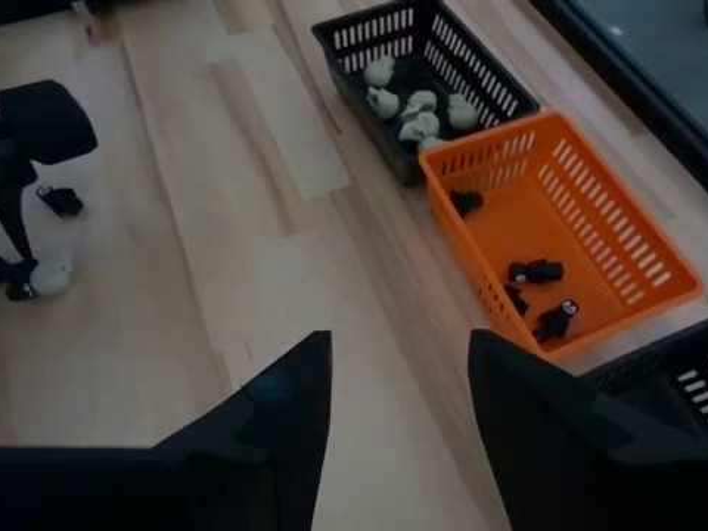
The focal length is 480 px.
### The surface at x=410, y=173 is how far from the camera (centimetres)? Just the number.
34.9

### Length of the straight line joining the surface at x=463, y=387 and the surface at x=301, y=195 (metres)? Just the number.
0.183

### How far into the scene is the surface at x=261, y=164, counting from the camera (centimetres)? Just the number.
38.2

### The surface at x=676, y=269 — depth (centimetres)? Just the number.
28.3

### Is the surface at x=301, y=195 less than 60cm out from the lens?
yes

